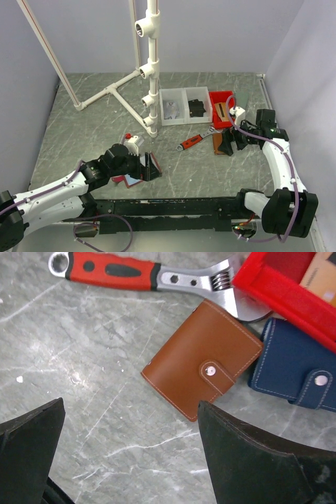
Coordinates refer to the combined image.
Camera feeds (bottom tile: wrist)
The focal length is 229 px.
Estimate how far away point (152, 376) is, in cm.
24.2
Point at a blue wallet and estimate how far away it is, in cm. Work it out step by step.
Pixel: (302, 375)
Edge pixels: (300, 406), (318, 343)
Apparent span = √((318 − 300)² + (406 − 343)²) = 66 px
Real span ≈ 6.0 cm
Distance from the camera = focal length × real span ÷ apparent span = 229 × 6.0 ÷ 66 = 20.8 cm
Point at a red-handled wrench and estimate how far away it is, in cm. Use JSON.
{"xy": [121, 270], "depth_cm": 24.6}
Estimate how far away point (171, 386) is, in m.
0.236
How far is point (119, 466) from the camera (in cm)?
28.0
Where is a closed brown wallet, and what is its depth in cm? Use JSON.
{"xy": [203, 359], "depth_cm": 22.9}
